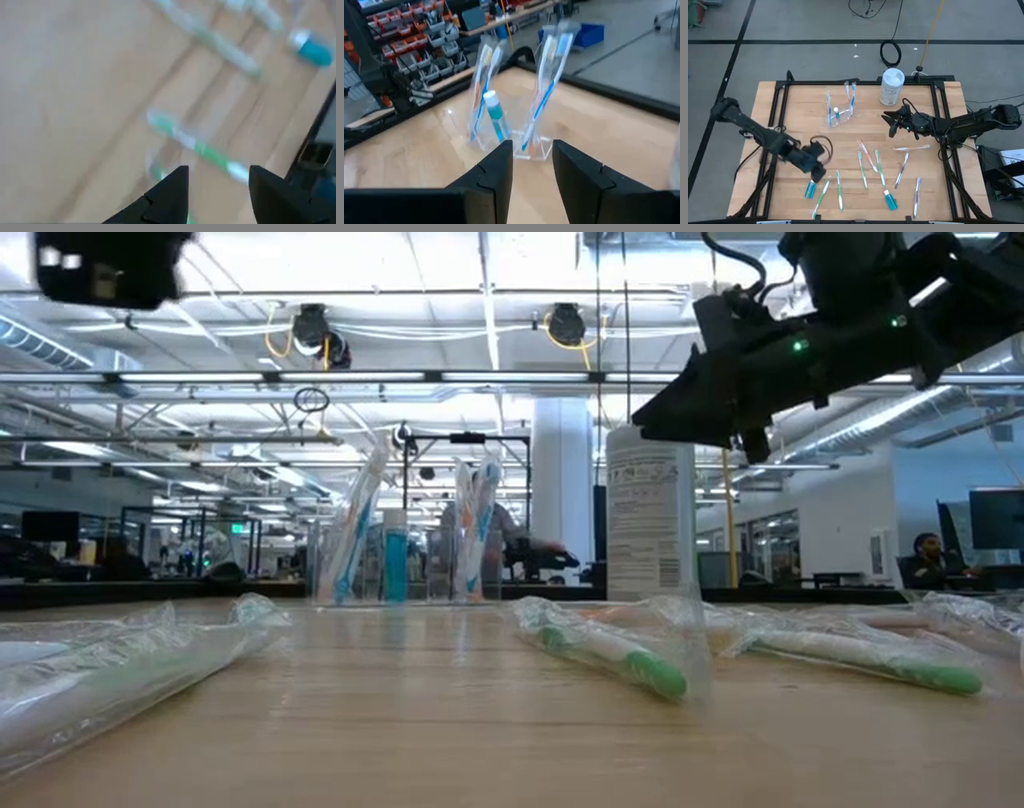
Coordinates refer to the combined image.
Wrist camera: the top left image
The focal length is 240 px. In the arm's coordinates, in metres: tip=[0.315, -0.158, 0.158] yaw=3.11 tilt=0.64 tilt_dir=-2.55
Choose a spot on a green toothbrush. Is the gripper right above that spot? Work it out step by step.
Green toothbrush: at (198, 147)
Where the gripper would land: (126, 151)
Offset right in the picture: about 0.084 m
Offset up in the picture: about 0.002 m
Picture right, in the arm's axes = (cos(yaw), sin(yaw)) = (cos(3.11), sin(3.11)) = (-1.000, 0.032)
Picture up, in the arm's axes = (-sin(yaw), cos(yaw)) = (-0.032, -1.000)
Move = offset right * picture right + offset up * picture up = 0.084 * (-1.000, 0.032) + 0.002 * (-0.032, -1.000) = (-0.084, 0.001) m
Target = tip + move = (0.315, -0.158) + (-0.084, 0.001) = (0.231, -0.157) m
Length of the move = sqrt((-0.084)^2 + 0.001^2) = 0.084 m
Lined up (within 0.02 m)? 0.084 >= 0.02, so no
